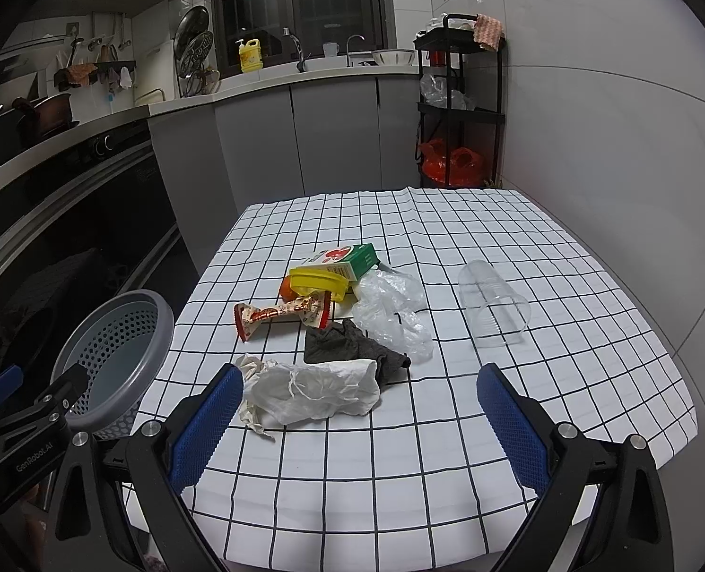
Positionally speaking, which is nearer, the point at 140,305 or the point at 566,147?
the point at 140,305

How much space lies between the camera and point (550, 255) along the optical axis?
1.344ft

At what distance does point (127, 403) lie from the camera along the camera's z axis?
23.9 cm

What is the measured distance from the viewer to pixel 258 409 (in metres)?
0.243

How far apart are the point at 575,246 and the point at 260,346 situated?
54.9 centimetres

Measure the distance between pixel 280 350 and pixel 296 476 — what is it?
144mm

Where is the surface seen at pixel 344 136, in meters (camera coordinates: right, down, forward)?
(-0.035, -0.636, 1.120)

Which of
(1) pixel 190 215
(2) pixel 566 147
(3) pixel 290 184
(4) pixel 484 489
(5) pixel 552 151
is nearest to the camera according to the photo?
(4) pixel 484 489

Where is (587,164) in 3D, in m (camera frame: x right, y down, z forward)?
(0.508, -0.271, 0.435)

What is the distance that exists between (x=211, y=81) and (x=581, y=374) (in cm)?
201.7

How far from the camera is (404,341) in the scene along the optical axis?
286mm

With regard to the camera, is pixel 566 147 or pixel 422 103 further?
pixel 422 103

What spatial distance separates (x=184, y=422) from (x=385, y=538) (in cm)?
18.0

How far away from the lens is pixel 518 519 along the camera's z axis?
0.141 metres

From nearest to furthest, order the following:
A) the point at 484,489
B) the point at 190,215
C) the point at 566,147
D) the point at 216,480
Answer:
the point at 484,489, the point at 216,480, the point at 566,147, the point at 190,215

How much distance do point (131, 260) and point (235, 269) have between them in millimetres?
401

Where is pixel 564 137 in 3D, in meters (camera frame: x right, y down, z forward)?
(0.503, -0.363, 0.491)

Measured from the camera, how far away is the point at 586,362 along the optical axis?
0.796ft

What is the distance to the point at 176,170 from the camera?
2.584ft

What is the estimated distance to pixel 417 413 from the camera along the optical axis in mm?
237

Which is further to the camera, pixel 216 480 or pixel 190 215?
pixel 190 215

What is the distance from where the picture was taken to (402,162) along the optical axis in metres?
1.190

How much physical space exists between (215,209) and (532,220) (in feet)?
3.674
